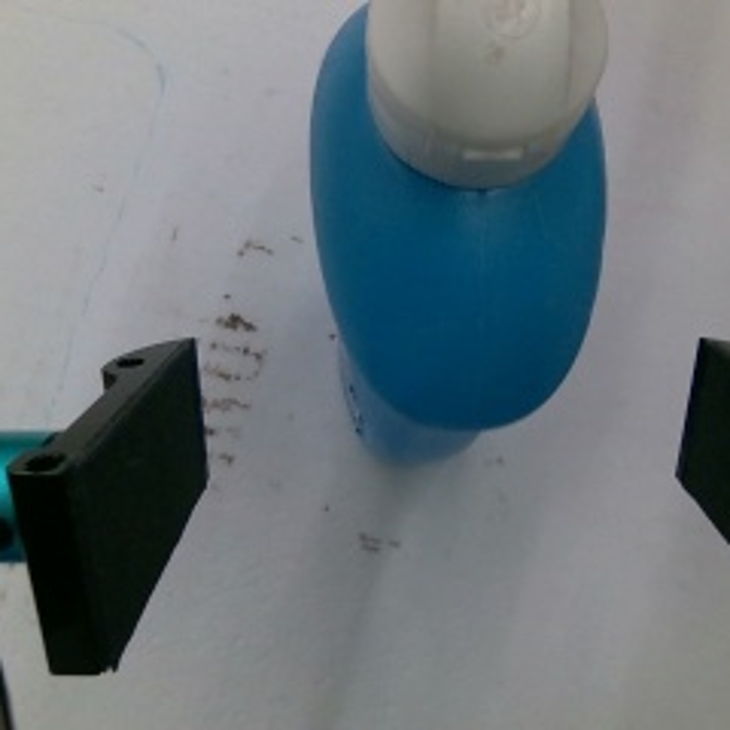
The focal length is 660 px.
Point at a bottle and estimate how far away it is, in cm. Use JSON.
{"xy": [454, 126], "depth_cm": 8.7}
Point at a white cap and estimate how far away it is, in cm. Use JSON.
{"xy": [488, 68], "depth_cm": 8.2}
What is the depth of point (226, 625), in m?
0.25
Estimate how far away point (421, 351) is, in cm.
11.3
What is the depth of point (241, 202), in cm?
28.3
